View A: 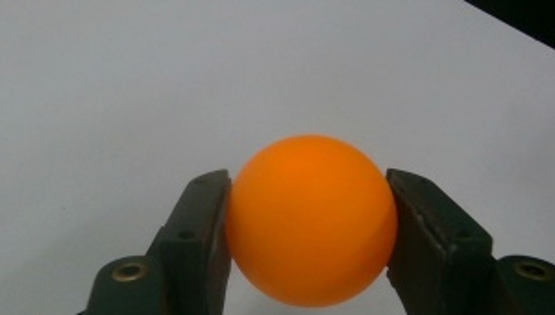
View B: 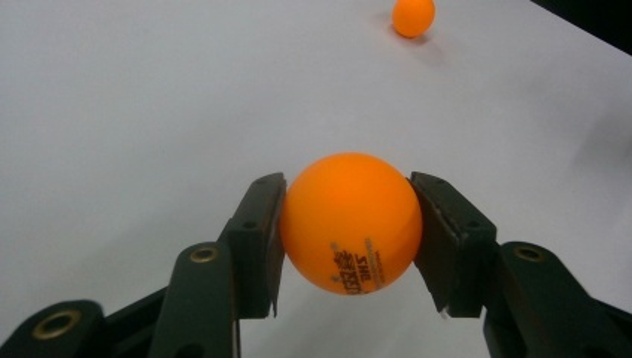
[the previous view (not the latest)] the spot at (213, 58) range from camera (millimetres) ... 248
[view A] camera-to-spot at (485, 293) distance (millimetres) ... 68
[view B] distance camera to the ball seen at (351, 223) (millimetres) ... 68
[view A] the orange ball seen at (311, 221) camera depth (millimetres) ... 71
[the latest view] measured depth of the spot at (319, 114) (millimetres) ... 243
